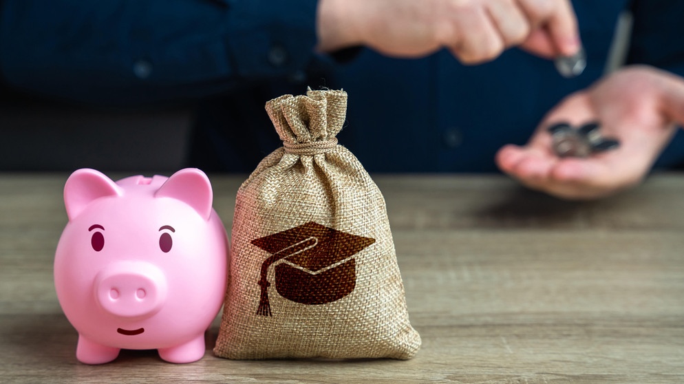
At what distance from the camera does the surface at [36, 300] appear?
[a] 31.5 cm
[b] 66.3 cm
[b] 66.3 cm
Camera distance of the burlap money bag?
[a] 82.6 cm
[b] 54.5 cm
[c] 125.3 cm
[d] 36.0 cm
[b] 54.5 cm
Tell me the distance from the viewpoint to the pink piggy bank.
[a] 27.9 cm
[b] 53.0 cm
[b] 53.0 cm
How far is the piggy bank snout from where the picture was taken?
[a] 77.9 cm
[b] 52.5 cm
[b] 52.5 cm
Camera-to-surface at [265, 235] range?
[a] 54.8 cm
[b] 27.8 cm
[c] 14.1 cm
[a] 54.8 cm
